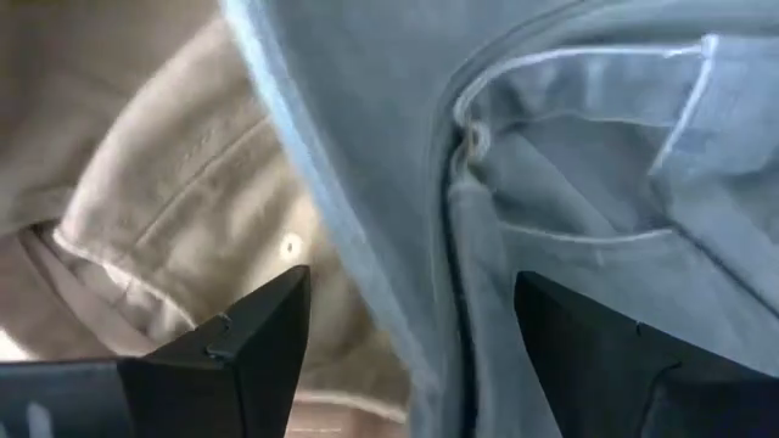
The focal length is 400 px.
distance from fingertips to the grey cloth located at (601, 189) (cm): 6
